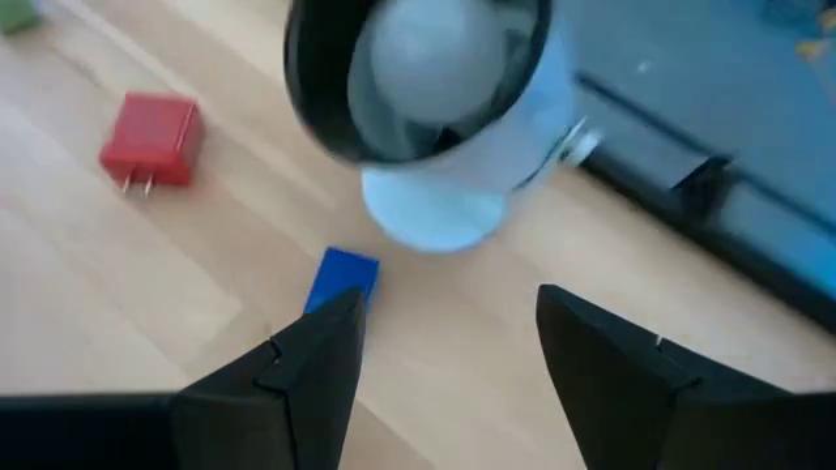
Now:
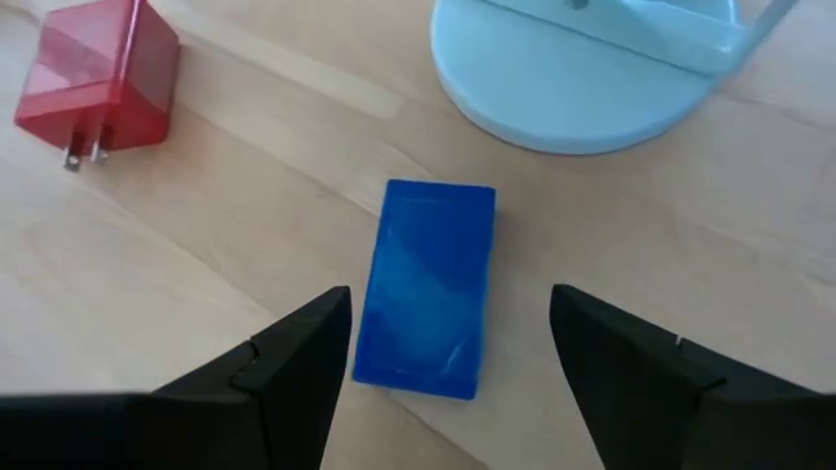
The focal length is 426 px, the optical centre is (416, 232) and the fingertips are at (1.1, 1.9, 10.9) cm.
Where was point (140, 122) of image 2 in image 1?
[178, 174]
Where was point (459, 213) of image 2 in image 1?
[361, 270]
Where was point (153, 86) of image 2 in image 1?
[188, 154]
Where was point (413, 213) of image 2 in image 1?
[338, 265]
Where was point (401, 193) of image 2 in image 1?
[333, 254]
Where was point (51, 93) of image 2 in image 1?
[127, 148]
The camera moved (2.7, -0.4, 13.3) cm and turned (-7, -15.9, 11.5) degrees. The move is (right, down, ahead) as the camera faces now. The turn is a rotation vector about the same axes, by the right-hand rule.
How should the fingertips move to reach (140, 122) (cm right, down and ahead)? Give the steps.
Match in image 1: (178, 174)
Lens distortion: small
Without the rotation = (178, 174) rotated by (7, 15.9, -11.5) degrees = (301, 163)
Parallax in x = 301 - 140 = 161 px
Pixels from centre = 301 - 416 = -115 px
Depth = (focal length * move right - pixels from centre * move ahead) / parallax = (426 * 2.7 - (-115) * 13.3) / 161 = (1150.2 - (-1529.5)) / 161 = 2679.7 / 161 = 16.6 cm
Right of the camera = (x - centre x) * depth / focal length = (140 - 416) * 16.6 / 426 = -10.8 cm
Down from the camera = (y - centre y) * depth / focal length = (122 - 232) * 16.6 / 426 = -4.3 cm
From the fingertips = (right, down, depth) - fingertips = (-10.8, -4.3, 16.6) - (1.1, 1.9, 10.9) = (-11.9, -6.2, 5.7) cm
Between the fingers? no
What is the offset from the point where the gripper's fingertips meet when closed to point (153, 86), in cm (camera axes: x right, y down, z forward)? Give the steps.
Match in image 1: (188, 154)
Lens distortion: small
Without the rotation = (188, 154) rotated by (7, 15.9, -11.5) degrees = (305, 142)
Parallax in x = 305 - 153 = 152 px
Pixels from centre = 305 - 416 = -111 px
Depth = (focal length * move right - pixels from centre * move ahead) / parallax = (426 * 2.7 - (-111) * 13.3) / 152 = (1150.2 - (-1476.3)) / 152 = 2626.5 / 152 = 17.3 cm
Right of the camera = (x - centre x) * depth / focal length = (153 - 416) * 17.3 / 426 = -10.7 cm
Down from the camera = (y - centre y) * depth / focal length = (86 - 232) * 17.3 / 426 = -5.9 cm
From the fingertips = (right, down, depth) - fingertips = (-10.7, -5.9, 17.3) - (1.1, 1.9, 10.9) = (-11.8, -7.8, 6.4) cm
Between the fingers? no
